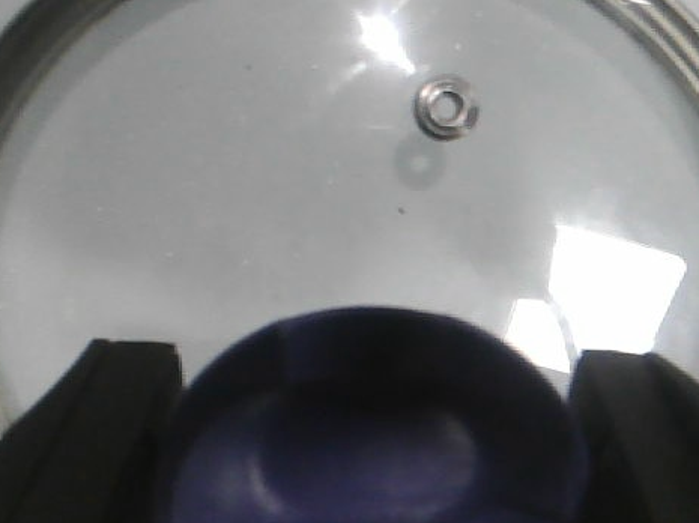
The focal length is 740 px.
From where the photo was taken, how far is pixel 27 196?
5.85 inches

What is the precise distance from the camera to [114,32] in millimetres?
137

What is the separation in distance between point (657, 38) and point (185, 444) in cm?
10.8

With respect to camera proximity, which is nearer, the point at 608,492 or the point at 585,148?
the point at 608,492

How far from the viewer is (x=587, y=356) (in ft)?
0.346

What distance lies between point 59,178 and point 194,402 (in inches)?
2.94

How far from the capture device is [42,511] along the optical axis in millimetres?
77

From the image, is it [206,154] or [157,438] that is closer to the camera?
[157,438]

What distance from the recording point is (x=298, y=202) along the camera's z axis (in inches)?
5.81

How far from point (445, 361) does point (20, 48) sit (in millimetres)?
98

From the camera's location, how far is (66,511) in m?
0.077

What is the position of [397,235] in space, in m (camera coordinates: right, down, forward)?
(0.010, -0.005, 0.150)

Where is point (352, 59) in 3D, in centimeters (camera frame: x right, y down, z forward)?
(0.1, -3.8, 13.8)

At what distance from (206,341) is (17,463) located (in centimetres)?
7.6

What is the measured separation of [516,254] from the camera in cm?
15.1

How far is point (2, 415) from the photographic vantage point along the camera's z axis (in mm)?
161

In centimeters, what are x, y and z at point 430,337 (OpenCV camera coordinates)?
(1.0, 1.0, 9.4)

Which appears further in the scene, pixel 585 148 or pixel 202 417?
pixel 585 148

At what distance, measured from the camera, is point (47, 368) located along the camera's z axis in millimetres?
162

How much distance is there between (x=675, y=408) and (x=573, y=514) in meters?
0.019

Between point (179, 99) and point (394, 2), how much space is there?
45 millimetres
